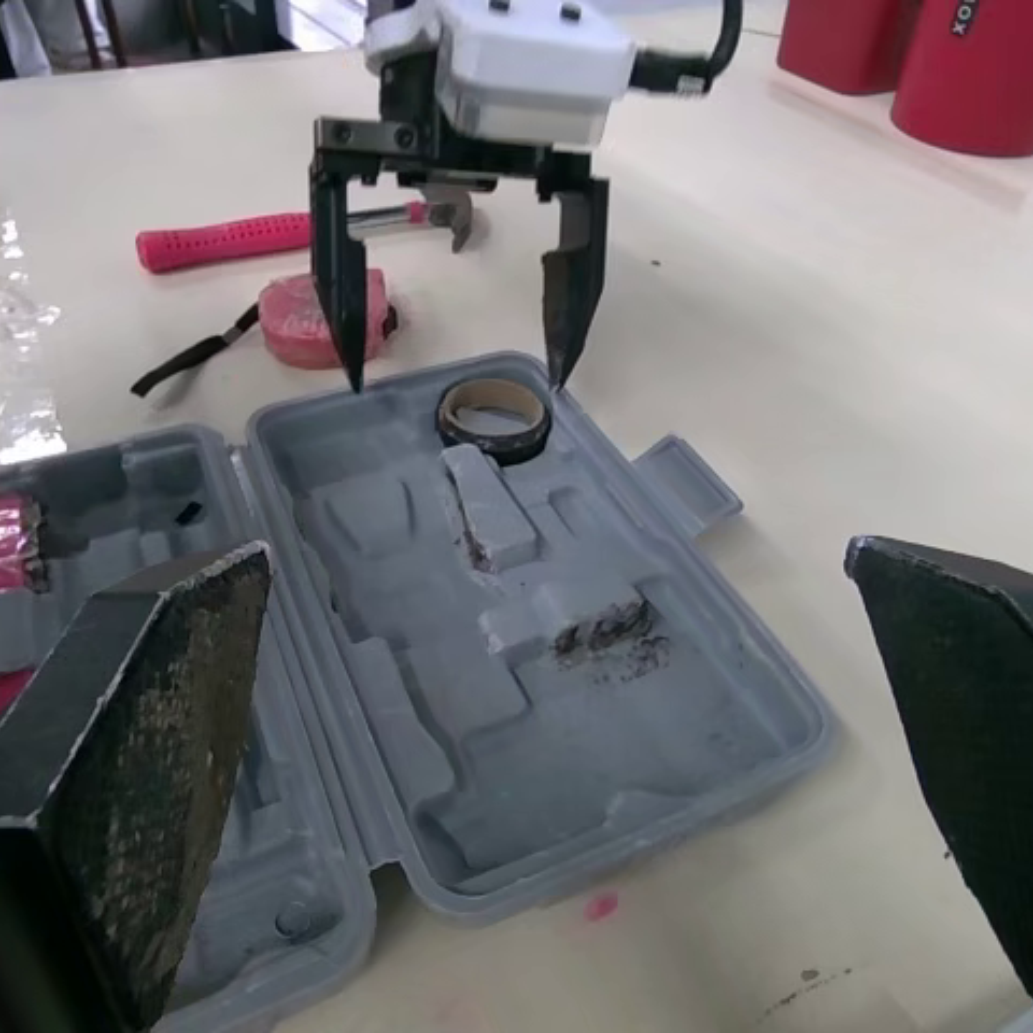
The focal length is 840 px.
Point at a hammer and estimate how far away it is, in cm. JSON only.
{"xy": [267, 235], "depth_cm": 43.1}
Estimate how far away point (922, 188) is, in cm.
51.3
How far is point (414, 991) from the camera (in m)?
0.187
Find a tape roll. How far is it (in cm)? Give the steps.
Location: (506, 446)
Edge pixels: (437, 421), (549, 421)
Size in pixels = 549 - 437 = 112 px
Physical size ~ 4.1 cm
Distance = focal length * physical size / size in pixels = 840 * 4.1 / 112 = 30.7 cm
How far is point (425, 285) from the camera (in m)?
0.409
